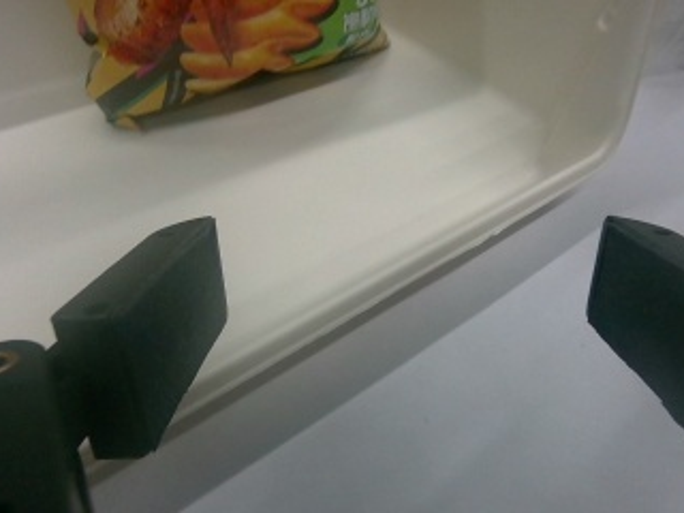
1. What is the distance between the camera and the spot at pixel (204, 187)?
Roughly 18.8 centimetres from the viewpoint.
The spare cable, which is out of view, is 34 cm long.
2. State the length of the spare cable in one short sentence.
The spare cable is 34 cm long.
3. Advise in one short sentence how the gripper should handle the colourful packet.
Grip it gently so that the packaging doesn't tear and the contents aren't crushed.
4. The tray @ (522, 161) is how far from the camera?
20.3 centimetres or so.
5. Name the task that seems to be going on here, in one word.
Picking
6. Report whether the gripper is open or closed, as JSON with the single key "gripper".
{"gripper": "open"}
